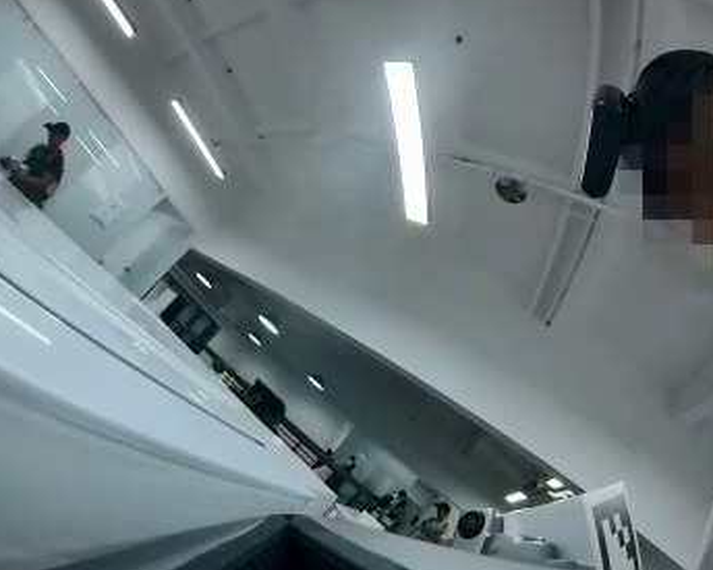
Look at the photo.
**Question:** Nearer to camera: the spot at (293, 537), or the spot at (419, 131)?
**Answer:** the spot at (293, 537)

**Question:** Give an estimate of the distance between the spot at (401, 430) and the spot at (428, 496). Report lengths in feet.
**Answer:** 4.4 feet

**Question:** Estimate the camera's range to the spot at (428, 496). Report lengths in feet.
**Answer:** 14.1 feet

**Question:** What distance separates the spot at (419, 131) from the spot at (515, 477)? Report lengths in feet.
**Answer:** 16.9 feet

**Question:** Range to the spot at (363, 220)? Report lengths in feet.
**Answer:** 13.7 feet

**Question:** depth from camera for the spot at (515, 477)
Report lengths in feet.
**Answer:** 14.4 feet

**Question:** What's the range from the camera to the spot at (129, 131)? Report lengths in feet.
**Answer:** 12.5 feet

